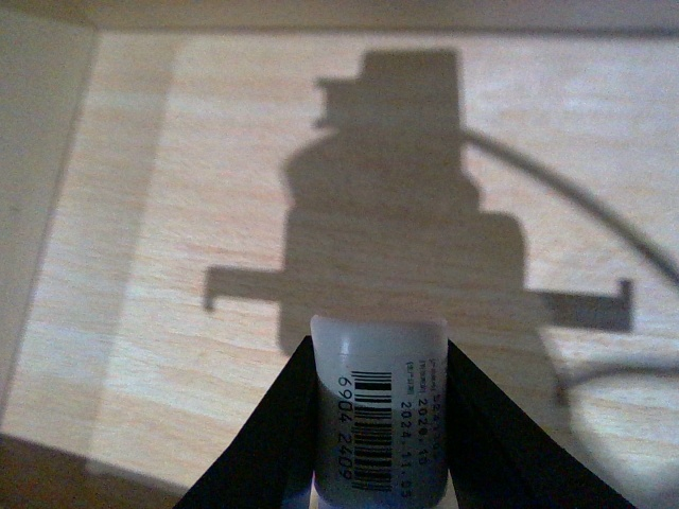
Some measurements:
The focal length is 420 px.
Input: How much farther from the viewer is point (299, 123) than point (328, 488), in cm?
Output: 12.7 centimetres
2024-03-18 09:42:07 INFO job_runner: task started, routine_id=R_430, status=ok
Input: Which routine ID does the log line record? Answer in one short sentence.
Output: The routine ID is R_430.
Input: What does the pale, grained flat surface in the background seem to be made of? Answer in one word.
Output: Wood
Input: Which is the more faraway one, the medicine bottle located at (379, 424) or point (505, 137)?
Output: point (505, 137)
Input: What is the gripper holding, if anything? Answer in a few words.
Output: A white cylinder with a barcode
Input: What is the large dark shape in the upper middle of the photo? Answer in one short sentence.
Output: It is a shadow cast on the surface behind.
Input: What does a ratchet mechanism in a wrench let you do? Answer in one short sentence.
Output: It lets you keep turning a fastener one way without lifting the wrench off between strokes.
